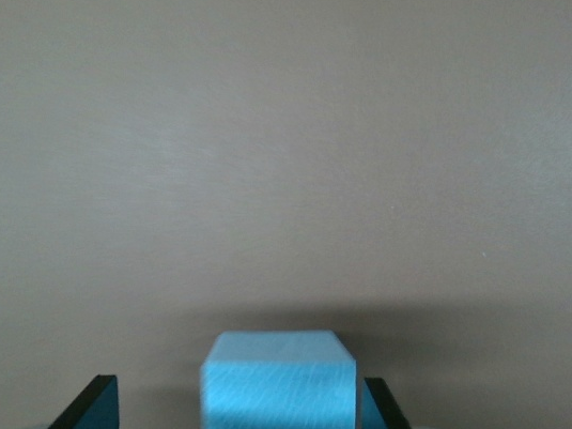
1. Please report the distance between the lens and the blue block. Tell me briefly. Write "None" for anything that's not in the picture.
13.8cm or so.
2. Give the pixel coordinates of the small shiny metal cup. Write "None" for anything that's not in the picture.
None
3. Give the depth of the spot at pixel (327, 127) relative to the camera. Tell me briefly.
20.7cm or so.
